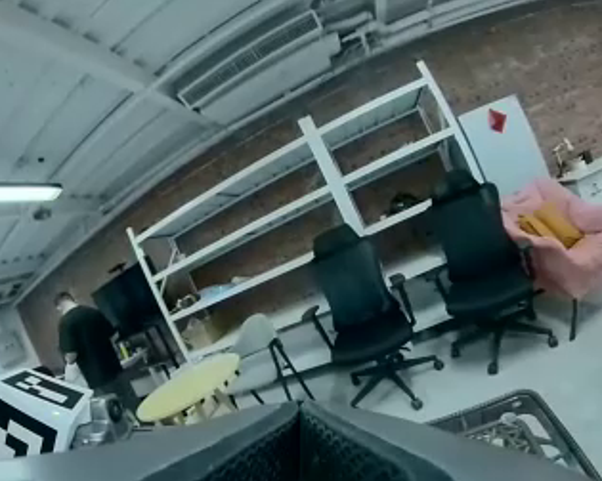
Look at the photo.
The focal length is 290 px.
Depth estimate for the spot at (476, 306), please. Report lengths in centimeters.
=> Approximately 139.3 centimeters.
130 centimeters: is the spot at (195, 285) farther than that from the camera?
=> Yes.
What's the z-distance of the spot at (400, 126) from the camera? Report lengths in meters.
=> It's 2.540 meters away.
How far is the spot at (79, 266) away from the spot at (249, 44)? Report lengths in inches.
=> Roughly 151.9 inches in a straight line.
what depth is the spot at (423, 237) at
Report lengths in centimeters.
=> Estimated at 250.5 centimeters.
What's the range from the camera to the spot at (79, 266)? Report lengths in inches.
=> The camera is 146.7 inches from the spot at (79, 266).
